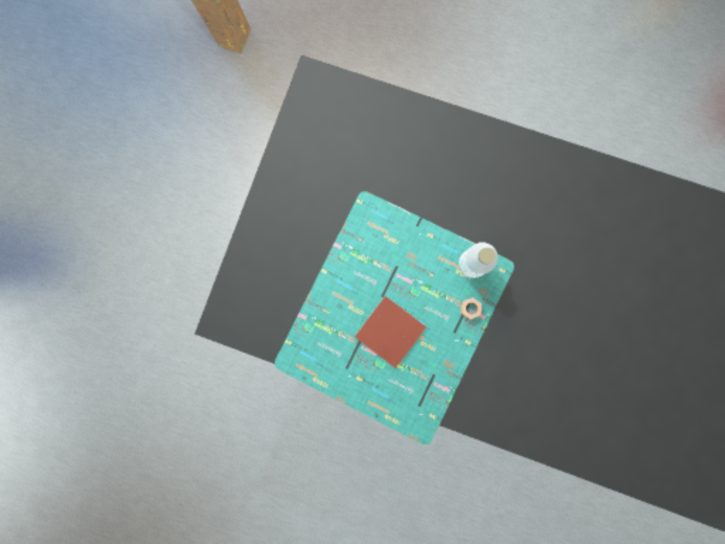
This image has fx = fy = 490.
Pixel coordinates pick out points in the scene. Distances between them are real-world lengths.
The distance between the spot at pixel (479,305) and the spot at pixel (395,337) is 7.3 inches.
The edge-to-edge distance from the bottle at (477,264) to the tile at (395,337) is 5.3 inches.
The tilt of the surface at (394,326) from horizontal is 0°.
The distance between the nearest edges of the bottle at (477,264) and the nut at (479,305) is 1.7 inches.
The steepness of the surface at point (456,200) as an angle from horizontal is 0°.
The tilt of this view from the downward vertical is 6°.
